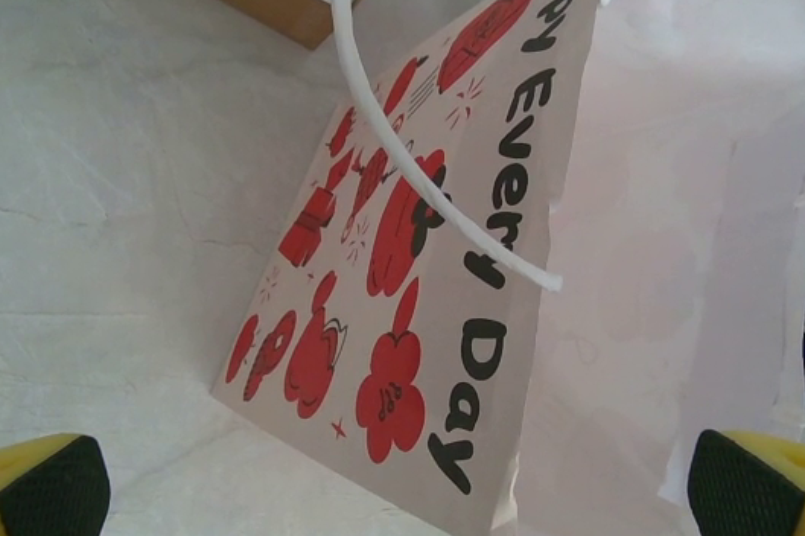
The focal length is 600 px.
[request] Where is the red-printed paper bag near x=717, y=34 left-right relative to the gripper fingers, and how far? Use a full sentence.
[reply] The TCP must translate sideways to align with the red-printed paper bag near x=717, y=34, by 11.7 cm to the right.
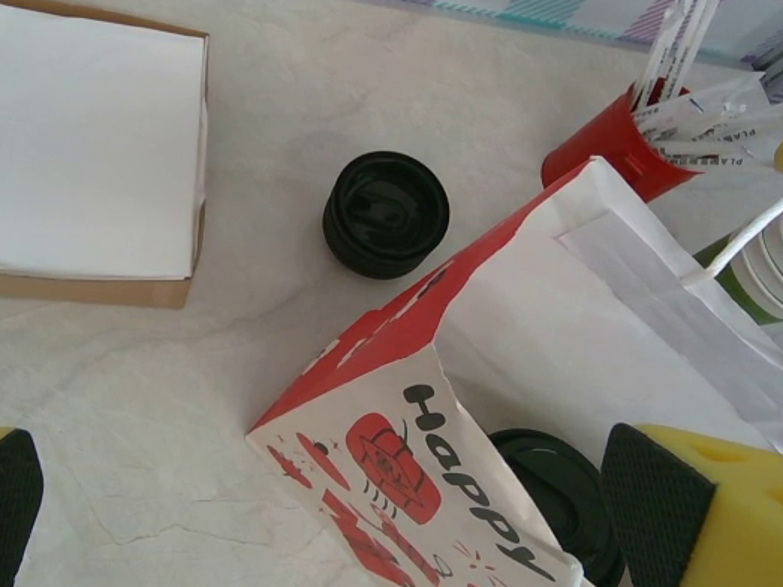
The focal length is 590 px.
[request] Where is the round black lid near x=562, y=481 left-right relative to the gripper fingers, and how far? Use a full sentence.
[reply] The TCP must translate sideways to align with the round black lid near x=562, y=481, by 12.5 cm to the right.
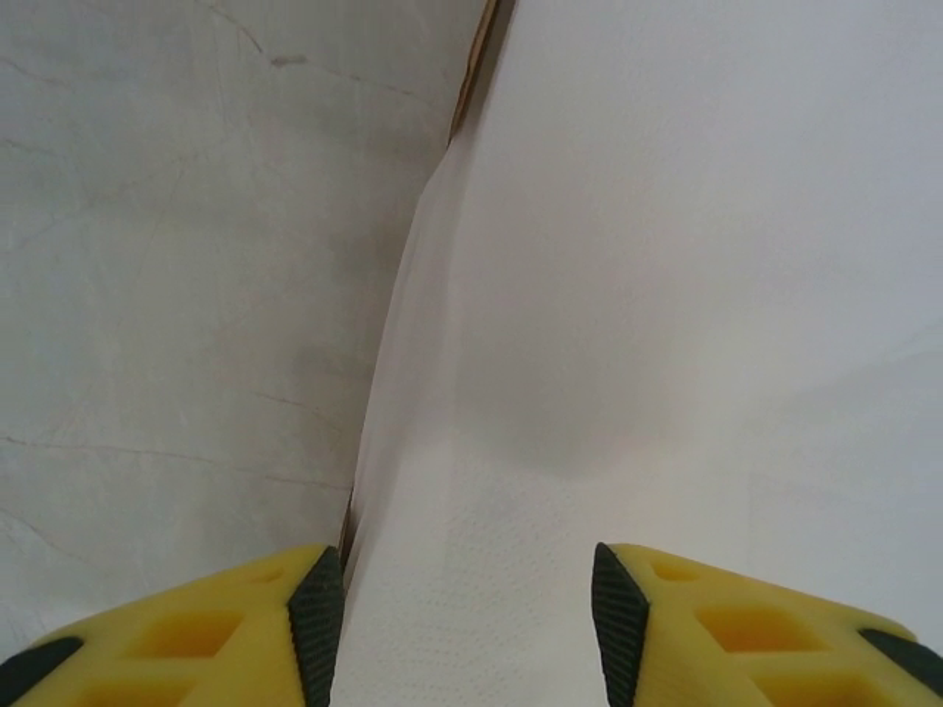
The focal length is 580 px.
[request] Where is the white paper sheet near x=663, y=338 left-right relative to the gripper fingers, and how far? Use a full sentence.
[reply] The TCP must translate sideways to align with the white paper sheet near x=663, y=338, by 3.5 cm to the right.
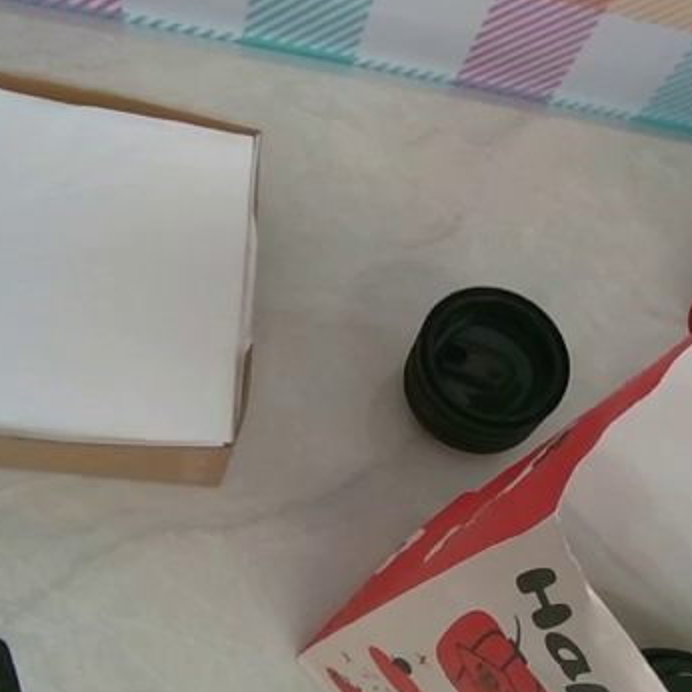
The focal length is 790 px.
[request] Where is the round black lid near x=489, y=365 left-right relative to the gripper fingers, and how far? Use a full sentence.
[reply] The TCP must translate sideways to align with the round black lid near x=489, y=365, by 5.8 cm to the right.
